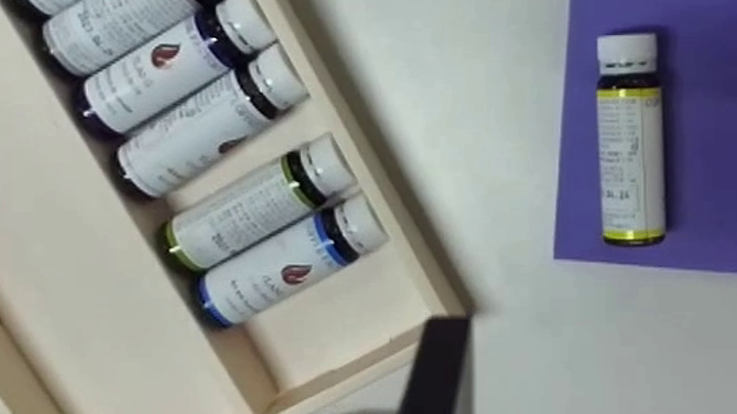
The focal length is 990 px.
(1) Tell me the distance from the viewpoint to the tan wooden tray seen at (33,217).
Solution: 43.1 centimeters
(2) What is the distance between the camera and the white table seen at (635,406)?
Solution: 39.5 centimeters
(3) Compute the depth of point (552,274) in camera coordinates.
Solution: 39.3 centimeters
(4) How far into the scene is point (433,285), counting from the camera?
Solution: 38.3 centimeters
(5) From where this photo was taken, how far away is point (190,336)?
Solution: 42.5 centimeters
